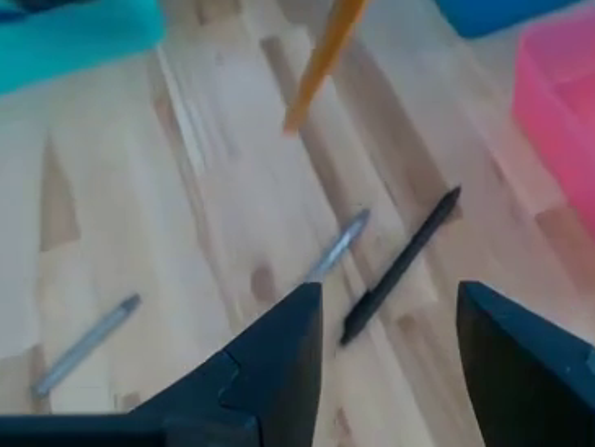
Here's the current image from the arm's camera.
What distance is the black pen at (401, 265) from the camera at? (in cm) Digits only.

36.5

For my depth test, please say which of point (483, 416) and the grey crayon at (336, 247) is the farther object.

grey crayon at (336, 247)

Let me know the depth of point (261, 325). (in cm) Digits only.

8.4

